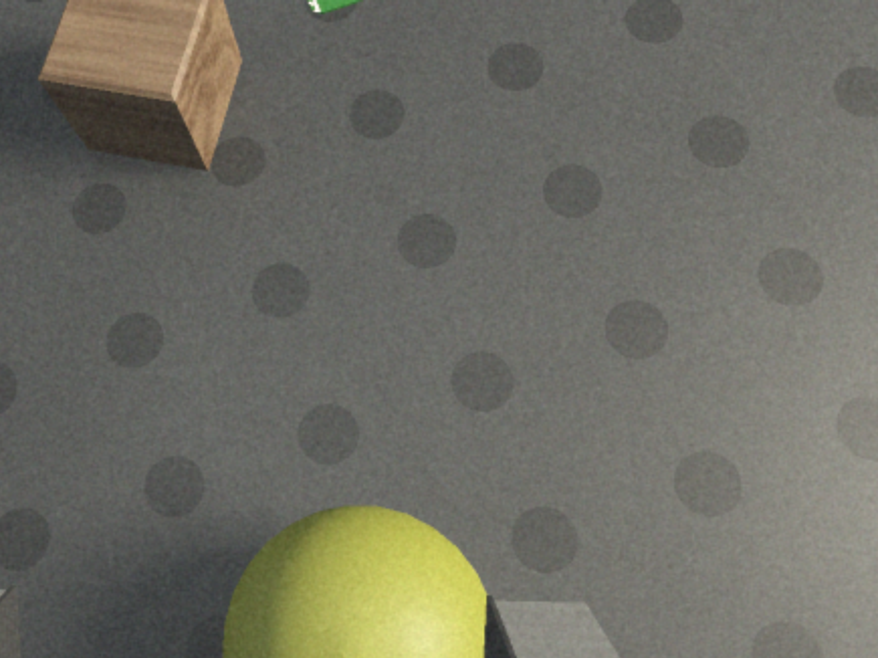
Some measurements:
[request] Can you tell which is nearer the fingertips, the ball or the cube?
[reply] the ball
[request] To center the spot at (606, 152) on the gripper's axis, what sideways and vertical motion is required?
[reply] right by 0.083 m / up by 0.066 m
[request] What direction, left or right, puts the gripper in line with the spot at (443, 67)?
[reply] right
[request] In 3D, how far are the fingertips from the spot at (285, 414)?
[reply] 0.124 m
[request] Along the approach axis only, how far from the fingertips to the spot at (606, 152)?
[reply] 0.149 m
[request] Please tell me if, in the camera image, the end effector must shift up or down to be aimed at the spot at (443, 67).
[reply] up
